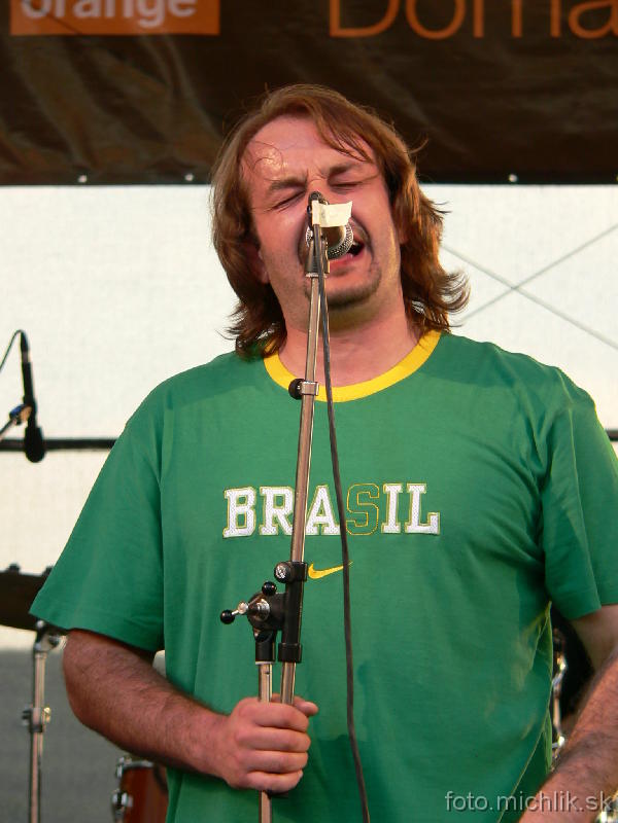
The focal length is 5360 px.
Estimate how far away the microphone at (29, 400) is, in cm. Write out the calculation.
Edge pixels: (26, 335), (32, 462)
Real span parallel to the image plane ~ 25.8 cm
Span in the image = sqrt((32 - 26)**2 + (462 - 335)**2) = 127 px
Distance = focal length * real span / span in the image = 5360 * 25.8 / 127 = 1088.9 cm
